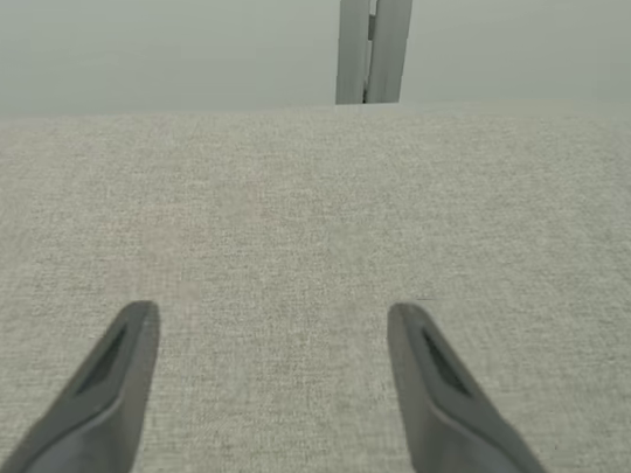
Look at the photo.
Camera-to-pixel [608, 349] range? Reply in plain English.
In this image, the depth of pixel [608, 349] is roughly 197 mm.
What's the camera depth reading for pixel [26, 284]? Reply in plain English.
Along the camera's viewing axis, pixel [26, 284] is 214 mm out.
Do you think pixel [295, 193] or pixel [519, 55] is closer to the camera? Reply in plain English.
Of pixel [295, 193] and pixel [519, 55], the lower depth value goes to pixel [295, 193].
